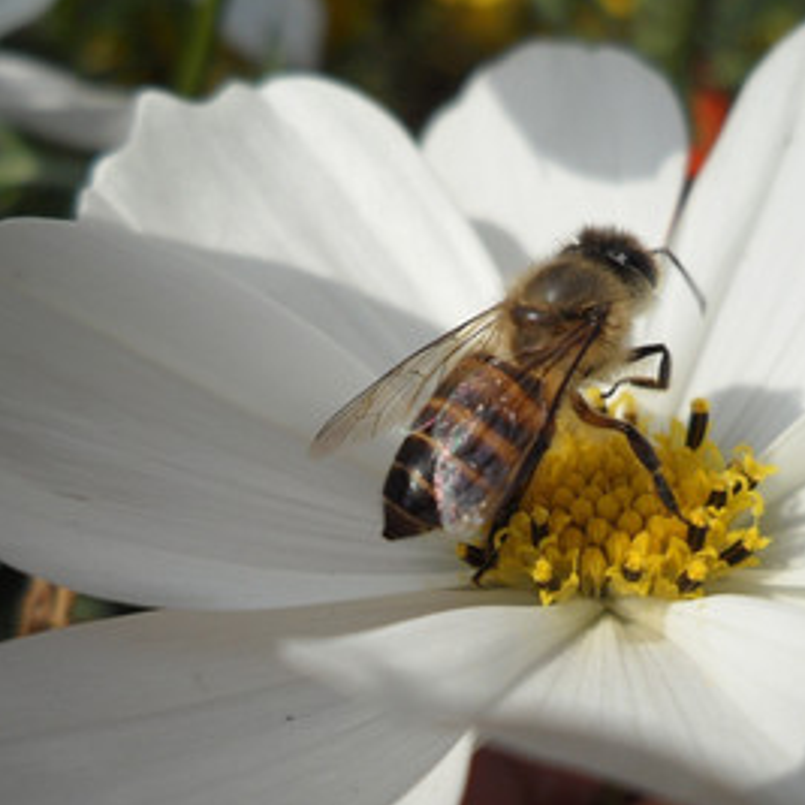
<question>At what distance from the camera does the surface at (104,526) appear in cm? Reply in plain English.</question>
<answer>The surface at (104,526) lies at roughly 6.7 centimetres from the camera.</answer>
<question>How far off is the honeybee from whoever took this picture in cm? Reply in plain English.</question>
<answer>The honeybee appears at a camera distance of 6.8 centimetres.</answer>
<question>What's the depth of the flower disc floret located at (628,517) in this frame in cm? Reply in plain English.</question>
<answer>The flower disc floret located at (628,517) is at a depth of 7.1 centimetres.</answer>
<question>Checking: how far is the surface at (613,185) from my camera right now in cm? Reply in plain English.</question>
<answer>The image puts the surface at (613,185) at a depth of 8.3 centimetres.</answer>
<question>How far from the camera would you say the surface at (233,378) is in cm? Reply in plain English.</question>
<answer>Relative to the camera, the surface at (233,378) sits at a depth of 7.1 centimetres.</answer>
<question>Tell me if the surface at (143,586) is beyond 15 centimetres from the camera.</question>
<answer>No</answer>
